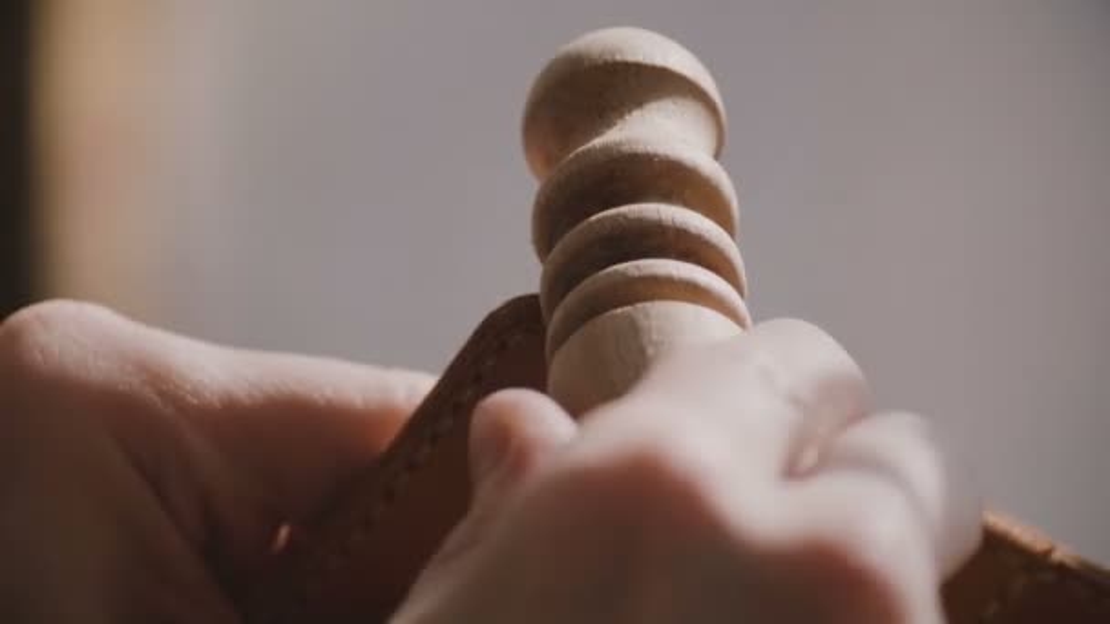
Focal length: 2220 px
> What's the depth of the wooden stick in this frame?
around 27.3cm
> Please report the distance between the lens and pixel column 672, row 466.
around 21.9cm
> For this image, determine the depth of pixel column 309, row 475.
around 33.7cm
